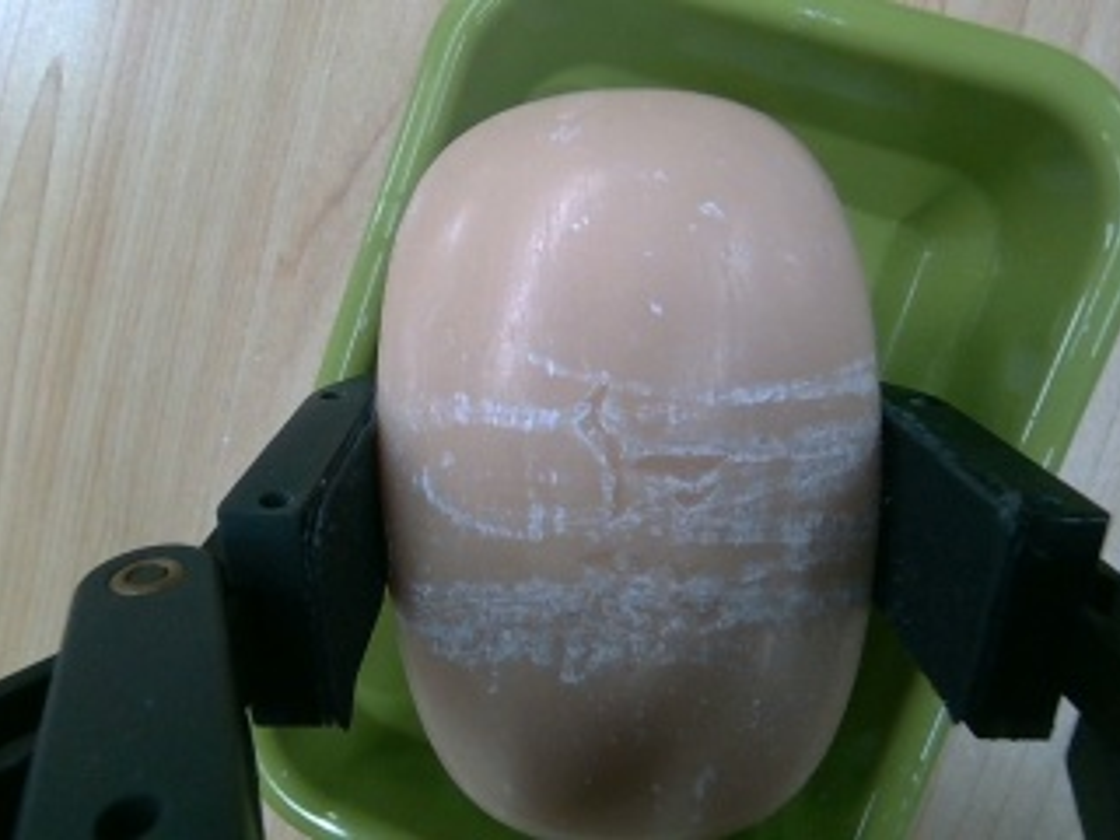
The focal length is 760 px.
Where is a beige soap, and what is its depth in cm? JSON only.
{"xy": [628, 365], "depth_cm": 6.6}
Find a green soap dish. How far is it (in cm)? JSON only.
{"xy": [978, 141], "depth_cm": 9.6}
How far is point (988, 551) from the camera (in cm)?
6.4
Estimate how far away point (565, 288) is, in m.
0.07
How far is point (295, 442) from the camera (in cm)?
7.5
